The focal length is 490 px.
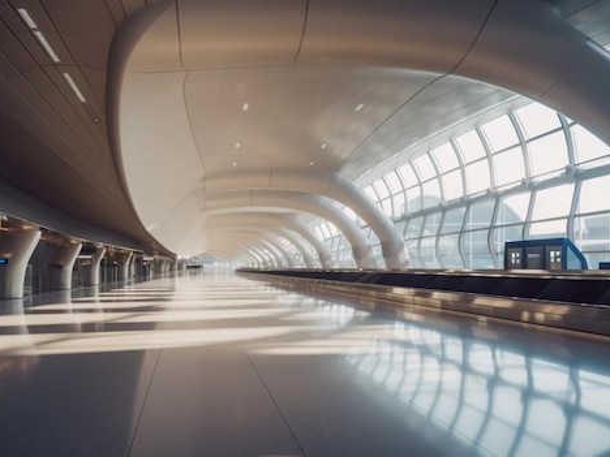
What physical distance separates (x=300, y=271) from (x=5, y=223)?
25382mm

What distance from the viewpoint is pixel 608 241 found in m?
18.5

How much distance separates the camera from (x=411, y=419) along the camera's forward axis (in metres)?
3.17

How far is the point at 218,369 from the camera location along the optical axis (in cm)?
475

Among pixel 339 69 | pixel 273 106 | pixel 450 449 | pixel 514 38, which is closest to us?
pixel 450 449

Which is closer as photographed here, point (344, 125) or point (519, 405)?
point (519, 405)

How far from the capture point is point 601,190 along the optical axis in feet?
62.0

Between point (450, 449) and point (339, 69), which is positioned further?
point (339, 69)

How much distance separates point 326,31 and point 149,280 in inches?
1444

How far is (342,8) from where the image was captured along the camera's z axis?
32.2 feet

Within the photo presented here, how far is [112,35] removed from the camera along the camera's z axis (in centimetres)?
706

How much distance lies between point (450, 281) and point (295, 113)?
27.7 ft

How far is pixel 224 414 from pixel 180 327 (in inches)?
211

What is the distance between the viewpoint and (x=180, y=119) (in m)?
15.3

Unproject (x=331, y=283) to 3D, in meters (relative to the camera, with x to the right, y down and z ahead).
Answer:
(1.14, 2.39, 21.58)

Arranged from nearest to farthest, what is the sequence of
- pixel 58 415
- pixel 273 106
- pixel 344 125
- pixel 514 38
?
pixel 58 415 → pixel 514 38 → pixel 273 106 → pixel 344 125

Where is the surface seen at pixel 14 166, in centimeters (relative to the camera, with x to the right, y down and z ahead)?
(-690, -149, 1123)

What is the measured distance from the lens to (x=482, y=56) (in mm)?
12305

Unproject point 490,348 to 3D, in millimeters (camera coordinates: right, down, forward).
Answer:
(2158, 1401, 5918)

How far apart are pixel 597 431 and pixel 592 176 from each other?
1868 cm

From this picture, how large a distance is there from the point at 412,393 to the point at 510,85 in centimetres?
1183

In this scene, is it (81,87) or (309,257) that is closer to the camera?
(81,87)

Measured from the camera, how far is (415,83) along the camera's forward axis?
16.0 m
